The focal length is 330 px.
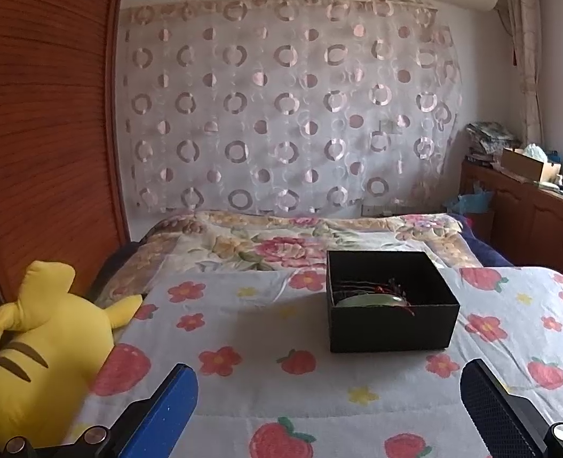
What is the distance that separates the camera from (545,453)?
0.140ft

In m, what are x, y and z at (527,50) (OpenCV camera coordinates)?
(1.530, -1.272, 1.479)

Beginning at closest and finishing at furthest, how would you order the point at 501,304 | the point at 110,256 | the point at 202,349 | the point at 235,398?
the point at 235,398, the point at 202,349, the point at 501,304, the point at 110,256

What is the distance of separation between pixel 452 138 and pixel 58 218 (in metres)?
2.289

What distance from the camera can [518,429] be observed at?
53mm

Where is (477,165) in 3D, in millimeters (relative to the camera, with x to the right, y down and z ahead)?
(1305, -475, 1925)

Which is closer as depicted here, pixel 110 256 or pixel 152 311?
pixel 152 311

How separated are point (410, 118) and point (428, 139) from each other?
0.198 m

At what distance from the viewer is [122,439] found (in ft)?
0.205

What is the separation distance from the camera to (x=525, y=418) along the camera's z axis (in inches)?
2.19

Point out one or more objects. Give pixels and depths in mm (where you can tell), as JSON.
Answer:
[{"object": "wooden wardrobe", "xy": [37, 123]}, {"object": "pale green bangle", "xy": [371, 302]}, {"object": "flowered bed sheet", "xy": [331, 422], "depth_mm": 224}, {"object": "yellow plush toy", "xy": [40, 352]}, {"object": "flowered quilt", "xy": [309, 243], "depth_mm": 1264}]

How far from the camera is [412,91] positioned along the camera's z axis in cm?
193.0

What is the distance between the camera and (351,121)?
6.658ft

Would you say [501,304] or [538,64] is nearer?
[501,304]

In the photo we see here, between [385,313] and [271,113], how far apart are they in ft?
6.290

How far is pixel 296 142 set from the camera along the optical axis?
2.074 meters

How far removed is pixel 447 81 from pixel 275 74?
1157mm

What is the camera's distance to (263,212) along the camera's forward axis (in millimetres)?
2222
